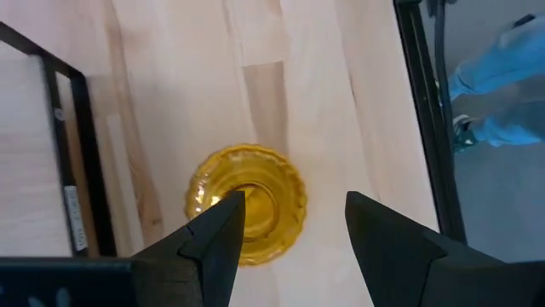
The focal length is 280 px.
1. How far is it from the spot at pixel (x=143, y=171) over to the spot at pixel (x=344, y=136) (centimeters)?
15.5 centimeters.
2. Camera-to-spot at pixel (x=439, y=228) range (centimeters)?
22.7 centimeters.
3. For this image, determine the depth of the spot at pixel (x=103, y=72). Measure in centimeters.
19.9 centimeters.
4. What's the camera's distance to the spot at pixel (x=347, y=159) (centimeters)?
21.9 centimeters.
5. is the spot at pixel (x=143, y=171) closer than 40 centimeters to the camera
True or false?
True.
